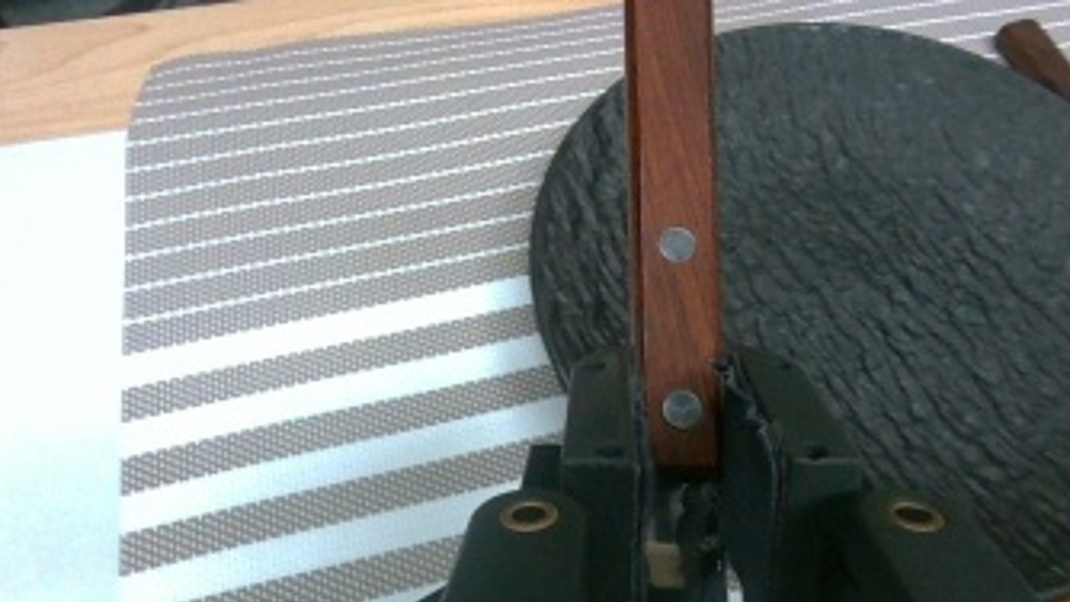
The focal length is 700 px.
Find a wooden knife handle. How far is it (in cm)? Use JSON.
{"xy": [677, 81], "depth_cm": 10.2}
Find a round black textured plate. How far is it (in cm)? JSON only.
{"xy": [965, 264], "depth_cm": 22.6}
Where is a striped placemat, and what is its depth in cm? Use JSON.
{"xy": [344, 395], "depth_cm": 20.5}
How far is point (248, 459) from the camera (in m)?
0.195
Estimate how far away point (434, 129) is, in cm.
25.6
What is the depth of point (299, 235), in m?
0.231
